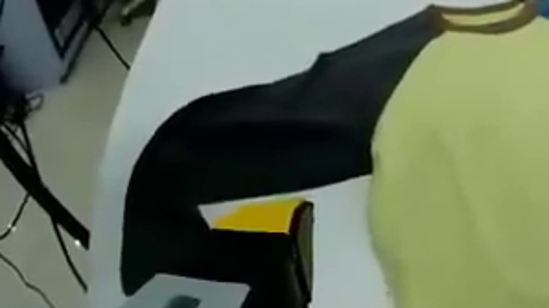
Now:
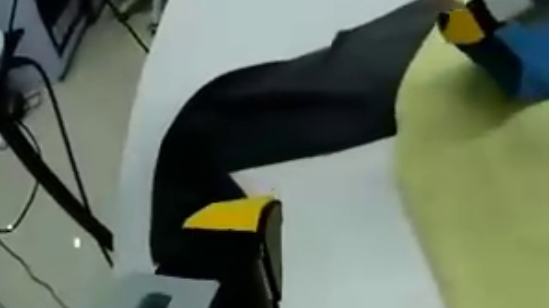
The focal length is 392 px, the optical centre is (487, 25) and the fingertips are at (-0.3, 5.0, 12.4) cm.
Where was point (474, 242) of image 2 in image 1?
[450, 292]
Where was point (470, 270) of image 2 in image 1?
out of view
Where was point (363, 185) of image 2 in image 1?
[338, 225]
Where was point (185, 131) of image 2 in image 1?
[157, 158]
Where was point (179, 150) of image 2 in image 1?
[149, 178]
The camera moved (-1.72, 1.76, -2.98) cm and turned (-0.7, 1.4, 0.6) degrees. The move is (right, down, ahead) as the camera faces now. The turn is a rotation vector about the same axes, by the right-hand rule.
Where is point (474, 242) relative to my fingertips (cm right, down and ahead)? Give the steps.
In image 1: (450, 292)
Lens distortion: too large to triangulate
Depth by eye ≈ 23.3 cm
Right of the camera ≈ -0.9 cm
Down from the camera ≈ 14.5 cm
From the fingertips = (right, down, depth) - fingertips = (-0.9, 14.5, 23.3) - (-0.3, 5.0, 12.4) = (-0.6, 9.5, 10.9) cm
Between the fingers? no
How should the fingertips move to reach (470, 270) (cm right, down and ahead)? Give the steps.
In image 1: out of view, so can't triangulate
Depth by eye ≈ 21.6 cm
Right of the camera ≈ -1.1 cm
Down from the camera ≈ 15.7 cm
From the fingertips = (right, down, depth) - fingertips = (-1.1, 15.7, 21.6) - (-0.3, 5.0, 12.4) = (-0.8, 10.7, 9.2) cm
Between the fingers? no
